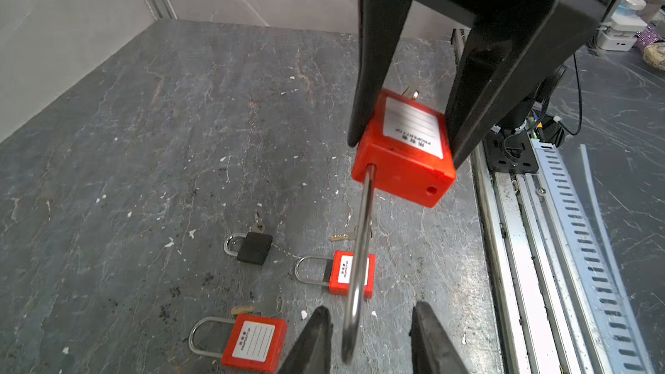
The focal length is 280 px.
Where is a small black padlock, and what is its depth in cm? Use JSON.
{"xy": [257, 241], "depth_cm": 32.1}
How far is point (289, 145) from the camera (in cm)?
43.0
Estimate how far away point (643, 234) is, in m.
0.35
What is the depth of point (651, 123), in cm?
47.7
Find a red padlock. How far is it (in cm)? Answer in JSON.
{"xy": [404, 143], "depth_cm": 11.1}
